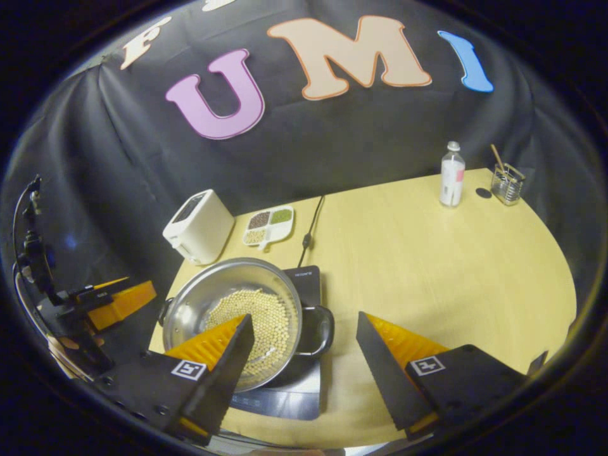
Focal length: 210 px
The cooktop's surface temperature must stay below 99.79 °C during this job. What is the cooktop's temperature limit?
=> 99.79 °C
Can you tell how far the toaster seen at (199, 226) is from the camera? (in cm) Tell me briefly.
=> Roughly 53.7cm from the viewpoint.
In this picture, how far from the camera is the pot seen at (194, 304)? (in cm) Tell me briefly.
=> About 33.8cm.
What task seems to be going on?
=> It looks like a cooking task.
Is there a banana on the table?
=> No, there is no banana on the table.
distance camera pixel (387, 313)
(in cm) Tell me briefly.
=> I'd say 28.3cm.
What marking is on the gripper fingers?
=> Each finger has a small black-and-white square tag on it.
Pixel (314, 267) and pixel (248, 142): how much farther off is the second one? (in cm) Tell me briefly.
=> 12.8cm more distance.
